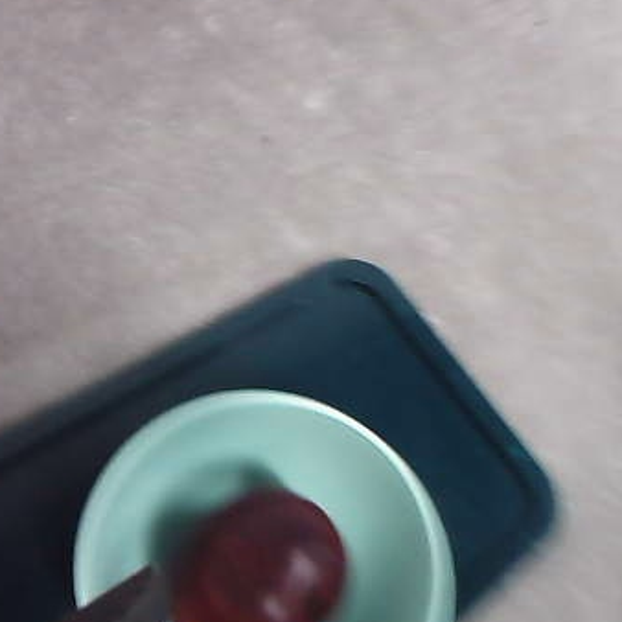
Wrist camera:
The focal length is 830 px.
Should the end effector go left or right so it's aligned with the plum?
left
How far does the camera sit from the plum in m?
0.286 m
